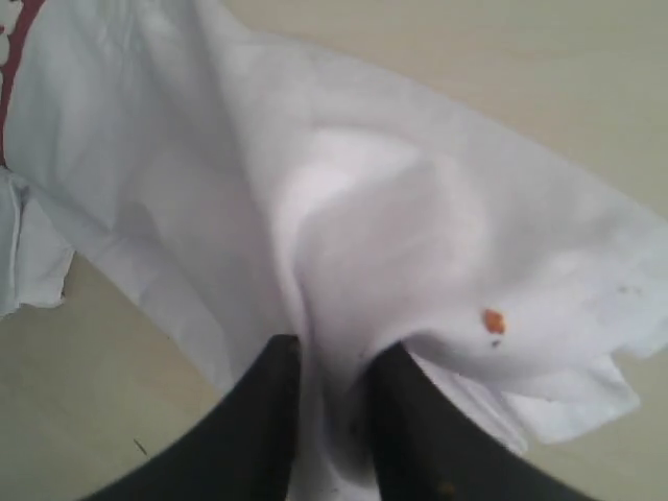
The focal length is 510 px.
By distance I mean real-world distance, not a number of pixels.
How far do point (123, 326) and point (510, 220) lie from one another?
25.7 cm

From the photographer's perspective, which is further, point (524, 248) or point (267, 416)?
point (524, 248)

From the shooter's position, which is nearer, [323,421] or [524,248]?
[323,421]

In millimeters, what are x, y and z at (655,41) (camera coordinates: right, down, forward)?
(123, -71, 197)

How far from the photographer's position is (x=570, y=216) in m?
0.206

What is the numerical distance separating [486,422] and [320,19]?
0.695ft

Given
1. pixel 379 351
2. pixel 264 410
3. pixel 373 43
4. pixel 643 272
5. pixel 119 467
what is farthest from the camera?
pixel 119 467

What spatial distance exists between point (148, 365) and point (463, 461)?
299 millimetres

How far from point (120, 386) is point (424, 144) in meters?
0.258

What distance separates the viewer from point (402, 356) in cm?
10.4

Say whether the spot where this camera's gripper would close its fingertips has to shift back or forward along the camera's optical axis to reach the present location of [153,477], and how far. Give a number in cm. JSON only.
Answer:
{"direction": "back", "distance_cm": 5.6}

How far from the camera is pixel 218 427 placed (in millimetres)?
78

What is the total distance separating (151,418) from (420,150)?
0.788 ft

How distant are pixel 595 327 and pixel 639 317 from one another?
0.051ft

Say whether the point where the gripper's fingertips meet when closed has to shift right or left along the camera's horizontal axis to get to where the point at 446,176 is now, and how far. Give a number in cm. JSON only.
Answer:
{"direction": "right", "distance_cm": 5.0}

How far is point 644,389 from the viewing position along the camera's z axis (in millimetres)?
198

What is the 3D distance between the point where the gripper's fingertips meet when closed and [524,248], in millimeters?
124

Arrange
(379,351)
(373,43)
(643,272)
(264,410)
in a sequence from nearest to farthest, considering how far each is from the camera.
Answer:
(264,410) < (379,351) < (643,272) < (373,43)

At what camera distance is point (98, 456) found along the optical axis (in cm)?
35.4

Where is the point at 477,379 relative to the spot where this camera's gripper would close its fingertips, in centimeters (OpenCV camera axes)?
(6.1, 3.1, 9.6)

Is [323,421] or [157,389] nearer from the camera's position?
[323,421]

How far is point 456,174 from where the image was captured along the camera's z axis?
22.4 cm

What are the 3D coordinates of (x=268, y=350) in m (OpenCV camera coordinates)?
(-0.013, 0.025, 0.106)

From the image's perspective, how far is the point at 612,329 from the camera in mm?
200

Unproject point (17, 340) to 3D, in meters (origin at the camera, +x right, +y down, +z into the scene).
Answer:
(-0.239, 0.085, 0.395)

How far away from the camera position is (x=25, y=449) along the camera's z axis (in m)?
0.386

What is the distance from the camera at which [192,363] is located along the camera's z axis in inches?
12.02
